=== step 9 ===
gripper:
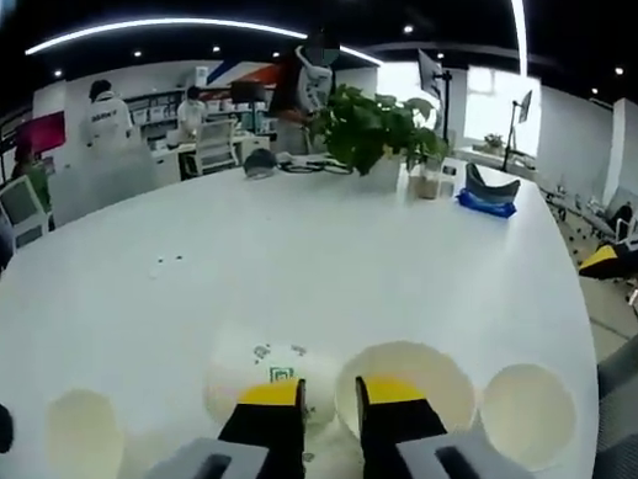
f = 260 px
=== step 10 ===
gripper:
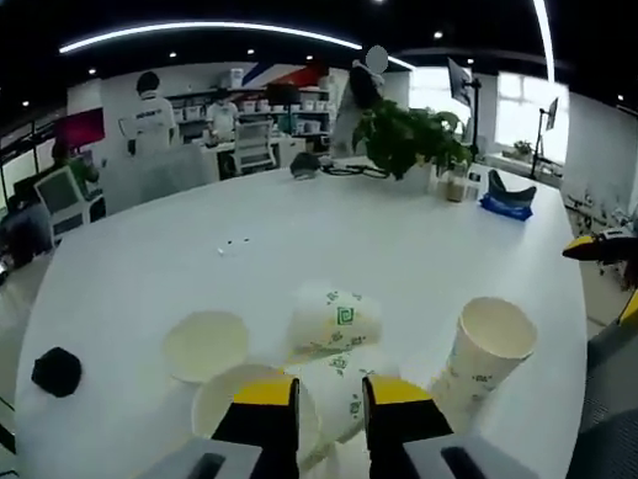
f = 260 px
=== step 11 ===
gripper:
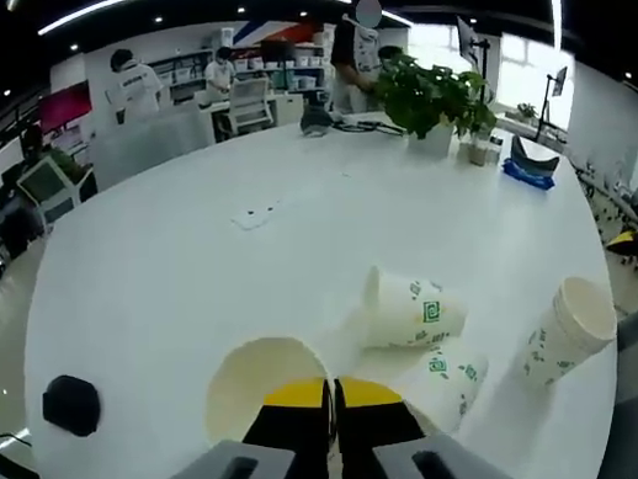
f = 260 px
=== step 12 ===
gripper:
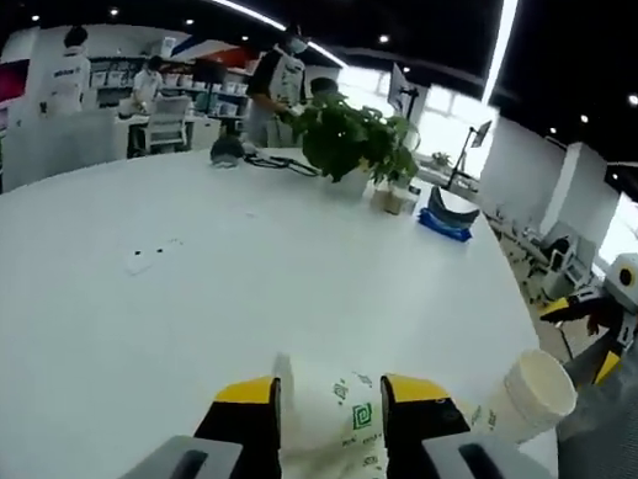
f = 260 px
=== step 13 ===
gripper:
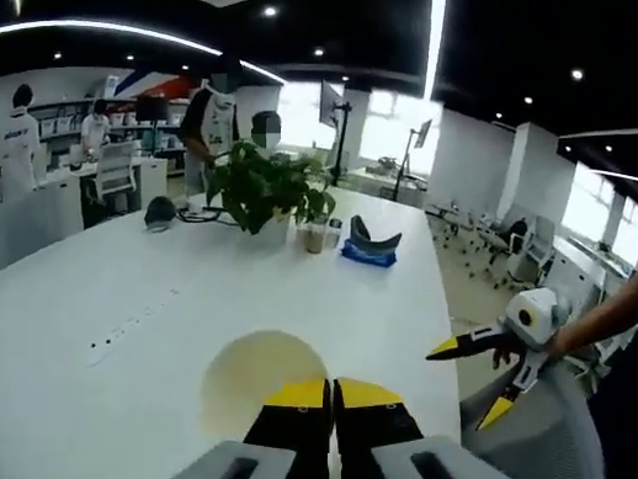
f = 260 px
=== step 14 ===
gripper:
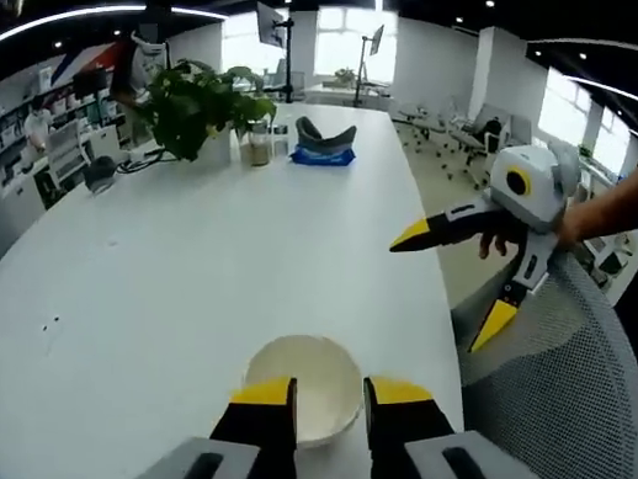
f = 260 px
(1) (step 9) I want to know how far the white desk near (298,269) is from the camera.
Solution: 363 millimeters
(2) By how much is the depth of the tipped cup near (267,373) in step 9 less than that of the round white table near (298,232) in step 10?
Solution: 399 millimeters
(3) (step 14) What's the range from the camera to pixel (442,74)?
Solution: 3904 millimeters
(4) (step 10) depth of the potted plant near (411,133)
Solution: 655 millimeters
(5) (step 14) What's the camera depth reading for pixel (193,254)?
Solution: 394 millimeters
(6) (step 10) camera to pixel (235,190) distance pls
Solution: 888 millimeters
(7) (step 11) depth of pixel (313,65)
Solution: 4942 millimeters
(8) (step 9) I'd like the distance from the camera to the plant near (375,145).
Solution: 638 millimeters
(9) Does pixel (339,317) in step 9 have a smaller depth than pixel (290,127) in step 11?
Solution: yep
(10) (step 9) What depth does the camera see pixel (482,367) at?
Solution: 196 millimeters
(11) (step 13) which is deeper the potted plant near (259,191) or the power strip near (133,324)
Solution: the potted plant
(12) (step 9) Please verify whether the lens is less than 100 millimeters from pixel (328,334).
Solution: nope
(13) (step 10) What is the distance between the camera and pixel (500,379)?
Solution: 145 millimeters
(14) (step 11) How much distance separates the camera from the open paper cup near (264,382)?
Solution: 126 millimeters
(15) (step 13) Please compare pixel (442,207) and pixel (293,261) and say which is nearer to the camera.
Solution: pixel (293,261)
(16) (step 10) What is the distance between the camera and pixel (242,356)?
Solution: 160 millimeters
